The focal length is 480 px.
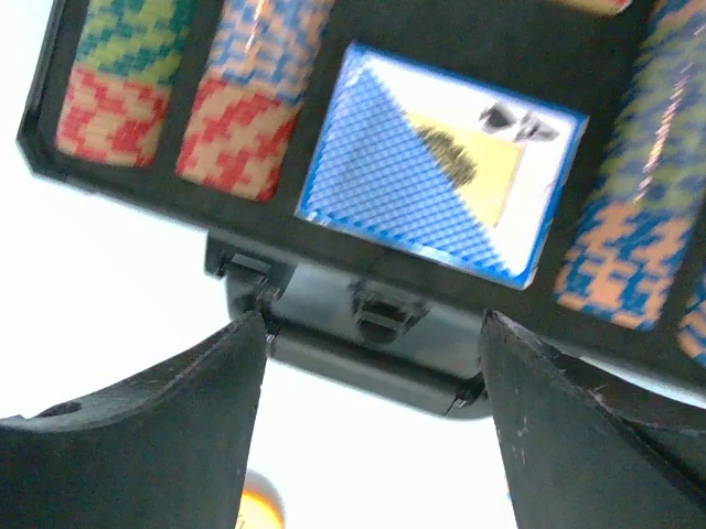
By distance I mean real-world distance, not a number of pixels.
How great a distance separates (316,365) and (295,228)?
0.241 ft

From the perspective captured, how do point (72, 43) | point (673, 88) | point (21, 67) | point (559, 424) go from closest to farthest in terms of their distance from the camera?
point (559, 424), point (673, 88), point (72, 43), point (21, 67)

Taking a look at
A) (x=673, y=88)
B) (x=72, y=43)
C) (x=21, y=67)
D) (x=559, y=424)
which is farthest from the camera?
(x=21, y=67)

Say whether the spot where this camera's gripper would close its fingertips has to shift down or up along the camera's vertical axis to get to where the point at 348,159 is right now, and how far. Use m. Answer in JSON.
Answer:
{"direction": "up", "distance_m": 0.057}

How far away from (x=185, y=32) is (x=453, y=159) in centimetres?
11.5

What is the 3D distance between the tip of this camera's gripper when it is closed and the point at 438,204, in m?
0.053

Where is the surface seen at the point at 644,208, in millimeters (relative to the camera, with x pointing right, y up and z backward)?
(102, 19, -161)

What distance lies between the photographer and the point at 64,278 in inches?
10.04

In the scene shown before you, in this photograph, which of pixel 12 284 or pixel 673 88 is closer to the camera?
pixel 673 88

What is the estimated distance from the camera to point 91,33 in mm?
178

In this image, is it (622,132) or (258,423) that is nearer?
(622,132)

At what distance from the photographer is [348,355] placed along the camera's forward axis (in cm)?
22.2

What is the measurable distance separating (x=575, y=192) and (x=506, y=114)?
0.040 metres

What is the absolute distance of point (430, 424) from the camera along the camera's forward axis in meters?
0.242

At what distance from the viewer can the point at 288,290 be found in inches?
7.99

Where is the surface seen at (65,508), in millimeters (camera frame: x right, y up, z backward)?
(-34, -29, -57)

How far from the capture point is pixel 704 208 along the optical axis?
170 mm

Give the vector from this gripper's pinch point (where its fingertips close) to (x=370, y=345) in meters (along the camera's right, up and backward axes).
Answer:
(0.002, -0.020, -0.073)

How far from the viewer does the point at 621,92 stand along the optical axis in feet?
0.566

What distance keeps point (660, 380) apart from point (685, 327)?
0.075 feet

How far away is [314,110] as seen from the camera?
0.184m

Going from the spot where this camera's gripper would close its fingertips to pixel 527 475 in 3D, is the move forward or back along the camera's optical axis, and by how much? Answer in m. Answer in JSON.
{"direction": "back", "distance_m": 0.050}

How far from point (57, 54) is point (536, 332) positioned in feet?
0.720

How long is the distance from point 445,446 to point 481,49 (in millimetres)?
188

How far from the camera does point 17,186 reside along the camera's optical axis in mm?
254

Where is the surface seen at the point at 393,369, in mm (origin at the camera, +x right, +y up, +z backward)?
(19, -49, -220)

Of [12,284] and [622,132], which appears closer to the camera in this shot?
[622,132]
